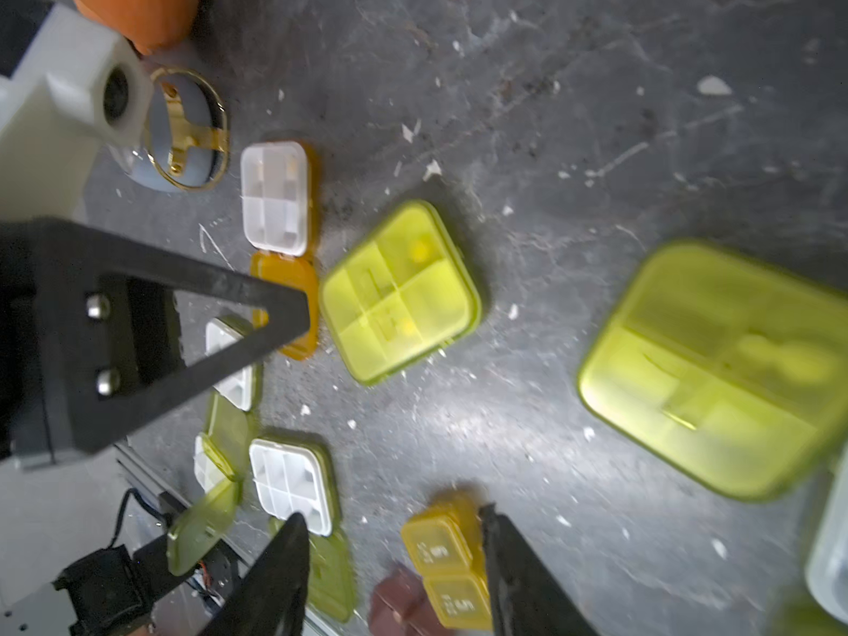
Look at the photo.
Which way should the white six-cell tray at 286,467 slide to get farther from the centre of the photo, left or right?
left
Would the horizontal pixel coordinate of the centre be larger than that of the white six-cell tray at 286,467?
yes
